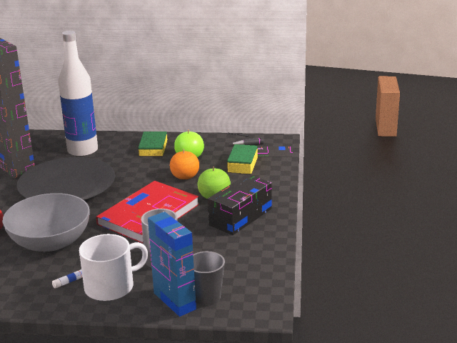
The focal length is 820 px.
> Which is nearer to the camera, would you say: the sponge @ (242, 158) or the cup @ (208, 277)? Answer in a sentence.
Of the two, the sponge @ (242, 158) and the cup @ (208, 277), the one nearest the camera is the cup.
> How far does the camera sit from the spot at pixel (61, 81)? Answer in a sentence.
From where the picture was taken, the spot at pixel (61, 81) is about 1.94 m away.
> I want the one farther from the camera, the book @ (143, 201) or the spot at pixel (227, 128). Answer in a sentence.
Of the book @ (143, 201) and the spot at pixel (227, 128), the more remote from the camera is the spot at pixel (227, 128).
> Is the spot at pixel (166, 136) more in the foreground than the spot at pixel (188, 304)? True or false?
false
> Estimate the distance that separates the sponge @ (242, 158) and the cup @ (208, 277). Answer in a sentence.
Measured point to point, the sponge @ (242, 158) and the cup @ (208, 277) are 0.52 m apart.
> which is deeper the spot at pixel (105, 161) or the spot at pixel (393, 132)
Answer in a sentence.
Of the two, the spot at pixel (105, 161) and the spot at pixel (393, 132), the farther is the spot at pixel (393, 132).
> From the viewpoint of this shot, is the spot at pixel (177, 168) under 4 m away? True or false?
true
